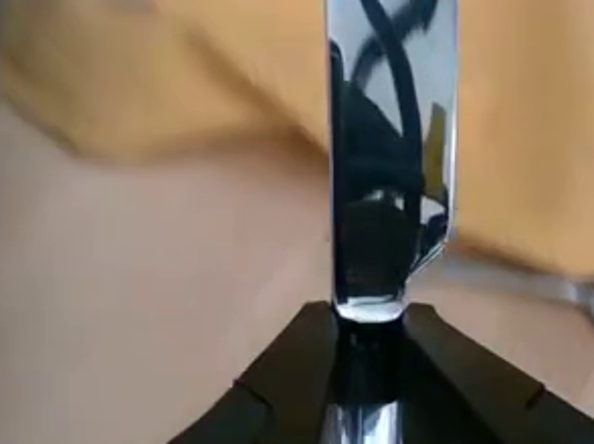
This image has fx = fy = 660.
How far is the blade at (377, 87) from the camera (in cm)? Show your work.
Real span ≈ 1.8 cm
Edges: (330, 87), (457, 87)
Apparent span = 457 - 330 = 127 px
Distance = focal length · real span / apparent span = 660 · 1.8 / 127 = 9.4 cm
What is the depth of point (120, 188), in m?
0.27
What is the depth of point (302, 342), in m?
0.09
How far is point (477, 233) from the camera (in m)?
0.28
